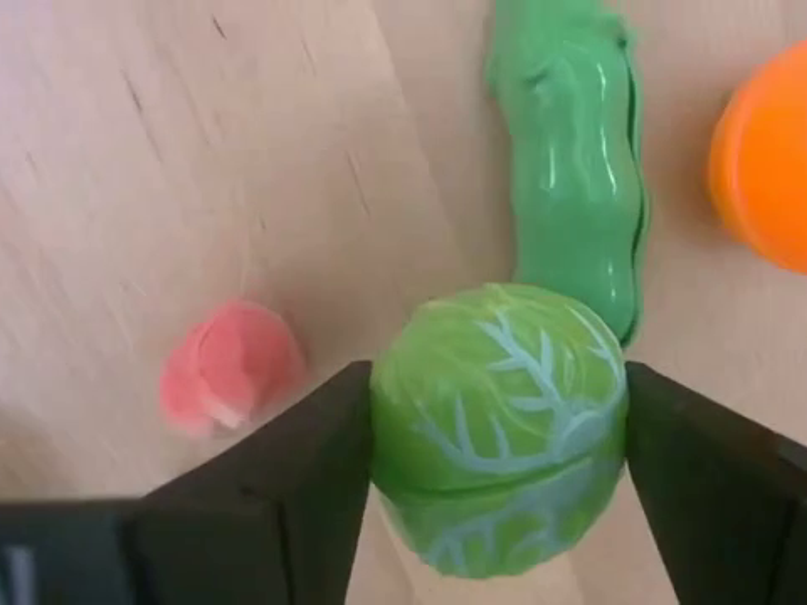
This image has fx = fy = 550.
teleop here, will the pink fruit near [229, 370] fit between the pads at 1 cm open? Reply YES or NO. NO
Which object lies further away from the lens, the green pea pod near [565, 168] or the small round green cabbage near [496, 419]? the green pea pod
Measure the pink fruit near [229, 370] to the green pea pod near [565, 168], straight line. around 8.3 cm
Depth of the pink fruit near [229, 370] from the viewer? around 11.7 cm
